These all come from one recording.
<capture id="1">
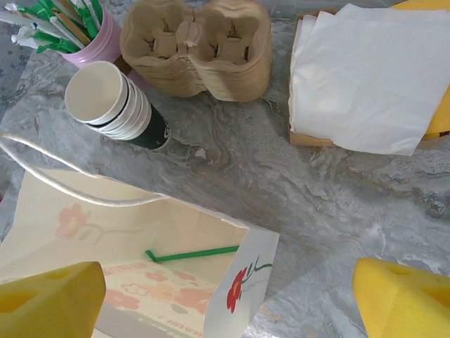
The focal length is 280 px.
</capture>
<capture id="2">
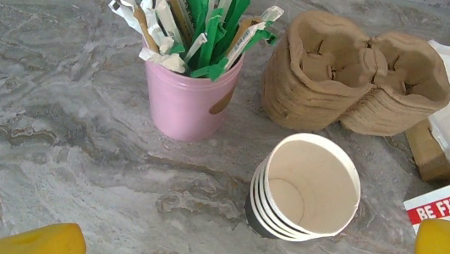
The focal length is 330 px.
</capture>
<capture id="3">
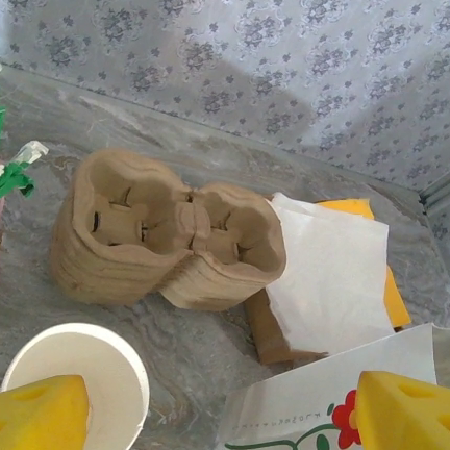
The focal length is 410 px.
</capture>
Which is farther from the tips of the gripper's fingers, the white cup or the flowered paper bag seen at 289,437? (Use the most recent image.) The flowered paper bag
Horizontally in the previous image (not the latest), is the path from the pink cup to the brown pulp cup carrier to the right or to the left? Right
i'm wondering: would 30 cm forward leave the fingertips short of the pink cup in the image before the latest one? No
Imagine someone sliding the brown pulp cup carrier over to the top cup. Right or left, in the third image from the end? Left
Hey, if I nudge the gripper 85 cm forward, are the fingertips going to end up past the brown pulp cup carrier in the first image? Yes
